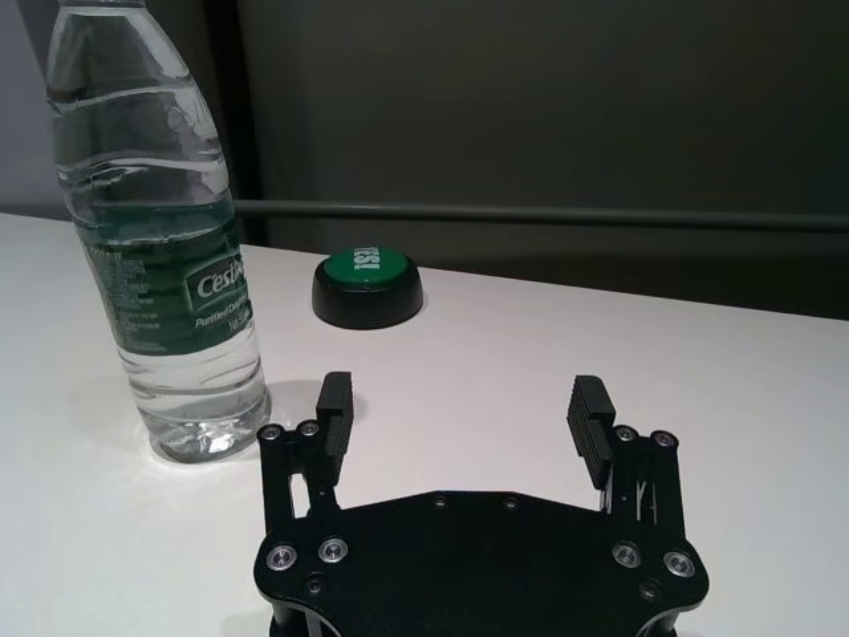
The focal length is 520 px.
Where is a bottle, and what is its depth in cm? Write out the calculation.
Location: (137, 146)
Endpoints: (83, 245), (231, 203)
Size in pixels = sqrt((231 - 83)^2 + (245 - 203)^2) = 154 px
Actual size ≈ 6.0 cm
Distance = focal length * actual size / size in pixels = 520 * 6.0 / 154 = 20.3 cm
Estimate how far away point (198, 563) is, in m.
0.221
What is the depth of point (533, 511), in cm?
11.0
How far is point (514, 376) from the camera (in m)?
0.338
